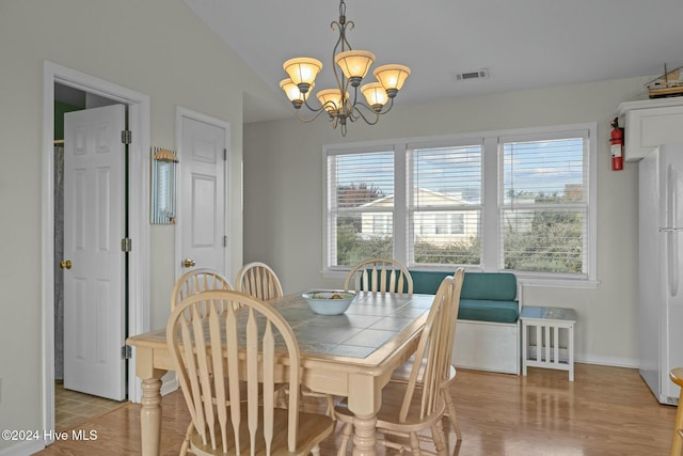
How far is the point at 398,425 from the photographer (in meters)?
1.92

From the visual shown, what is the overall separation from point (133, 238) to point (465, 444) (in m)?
2.54

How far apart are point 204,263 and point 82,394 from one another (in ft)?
4.24

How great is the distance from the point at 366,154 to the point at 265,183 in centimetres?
126

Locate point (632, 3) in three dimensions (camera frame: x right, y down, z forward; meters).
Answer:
(1.99, -1.53, 3.25)

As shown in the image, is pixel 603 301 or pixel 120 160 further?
pixel 603 301

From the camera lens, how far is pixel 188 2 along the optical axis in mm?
3781

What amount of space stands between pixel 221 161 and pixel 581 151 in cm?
321

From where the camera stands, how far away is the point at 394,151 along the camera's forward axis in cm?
498

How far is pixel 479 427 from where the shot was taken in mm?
2887

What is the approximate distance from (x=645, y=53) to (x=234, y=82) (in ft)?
11.2

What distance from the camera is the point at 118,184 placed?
3.36 m

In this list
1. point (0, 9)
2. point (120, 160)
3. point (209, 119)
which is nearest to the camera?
point (0, 9)

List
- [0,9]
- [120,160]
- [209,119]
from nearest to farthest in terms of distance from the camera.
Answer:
[0,9], [120,160], [209,119]

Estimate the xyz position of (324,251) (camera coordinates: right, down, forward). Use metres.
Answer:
(-0.18, 0.26, 5.22)

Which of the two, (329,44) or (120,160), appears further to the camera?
(329,44)

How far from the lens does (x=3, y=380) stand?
8.22 feet

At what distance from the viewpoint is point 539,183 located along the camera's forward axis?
14.5 ft

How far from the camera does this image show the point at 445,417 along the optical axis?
3100 mm

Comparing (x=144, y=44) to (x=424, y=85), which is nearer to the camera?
(x=144, y=44)

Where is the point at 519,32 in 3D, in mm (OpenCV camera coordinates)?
(1367, -1502, 3654)

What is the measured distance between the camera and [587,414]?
309 centimetres

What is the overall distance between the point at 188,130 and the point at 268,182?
1.79m
